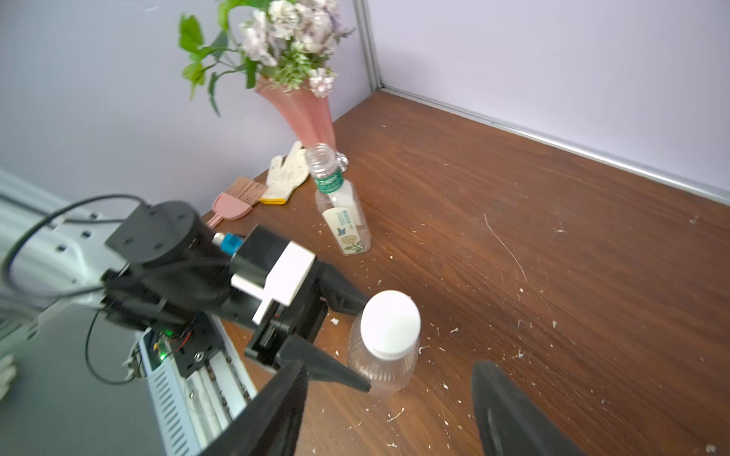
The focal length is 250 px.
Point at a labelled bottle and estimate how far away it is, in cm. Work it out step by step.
Position in the image: (335, 195)
Endpoints: (316, 206), (356, 192)
Size in pixels = √((356 - 316)² + (206 - 192)²) = 42 px
True size ≈ 6.5 cm
Depth = focal length × true size / size in pixels = 250 × 6.5 / 42 = 38.7 cm
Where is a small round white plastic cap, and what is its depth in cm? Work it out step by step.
Position in the image: (391, 317)
Endpoints: (361, 325), (420, 325)
Size in pixels = 420 - 361 = 59 px
True size ≈ 3.7 cm
Depth = focal length × true size / size in pixels = 250 × 3.7 / 59 = 15.7 cm
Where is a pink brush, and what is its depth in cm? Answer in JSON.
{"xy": [234, 201], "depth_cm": 62.2}
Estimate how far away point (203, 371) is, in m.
0.408
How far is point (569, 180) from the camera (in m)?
0.504
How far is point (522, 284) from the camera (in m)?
0.402
